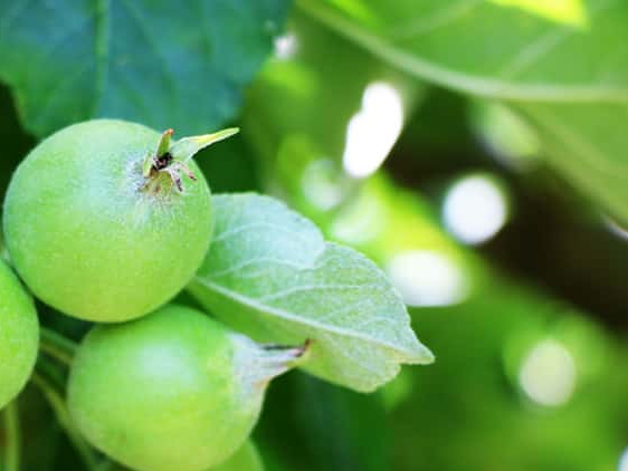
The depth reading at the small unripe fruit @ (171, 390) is 23 cm.
